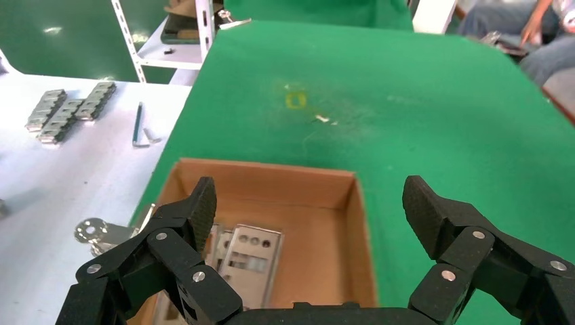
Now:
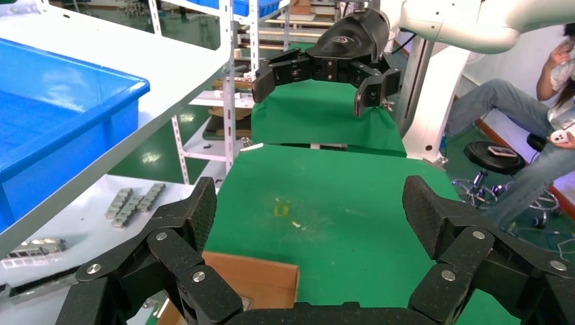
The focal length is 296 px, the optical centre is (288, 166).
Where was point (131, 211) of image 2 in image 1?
[66, 120]
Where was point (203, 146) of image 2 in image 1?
[164, 51]
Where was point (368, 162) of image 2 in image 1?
[399, 38]
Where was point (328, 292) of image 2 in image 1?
[394, 210]
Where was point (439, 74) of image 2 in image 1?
out of view
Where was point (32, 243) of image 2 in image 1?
out of view
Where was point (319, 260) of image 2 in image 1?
[368, 164]
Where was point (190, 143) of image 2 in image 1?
[145, 48]
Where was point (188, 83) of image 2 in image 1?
out of view
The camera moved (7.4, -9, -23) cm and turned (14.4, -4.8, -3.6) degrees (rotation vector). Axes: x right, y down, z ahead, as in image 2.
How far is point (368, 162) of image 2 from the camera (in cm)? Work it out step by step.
In image 1: (399, 38)
Lens distortion: small
With the camera's turn undone = (399, 38) rotated by (-14.4, 4.8, 3.6) degrees = (425, 124)
Shift in x = 425 - 368 = 57 px
Pixels from centre = 425 - 288 = 137 px
Depth = (focal length * move right - pixels from centre * move ahead) / shift = (296 * 7.4 - 137 * (-23)) / 57 = (2190.4 - (-3151)) / 57 = 5341.4 / 57 = 93.7 cm
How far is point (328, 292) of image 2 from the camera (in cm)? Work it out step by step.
In image 1: (394, 210)
Lens distortion: small
With the camera's turn undone = (394, 210) rotated by (-14.4, 4.8, 3.6) degrees = (427, 302)
Shift in x = 427 - 328 = 99 px
Pixels from centre = 427 - 288 = 139 px
Depth = (focal length * move right - pixels from centre * move ahead) / shift = (296 * 7.4 - 139 * (-23)) / 99 = (2190.4 - (-3197)) / 99 = 5387.4 / 99 = 54.4 cm
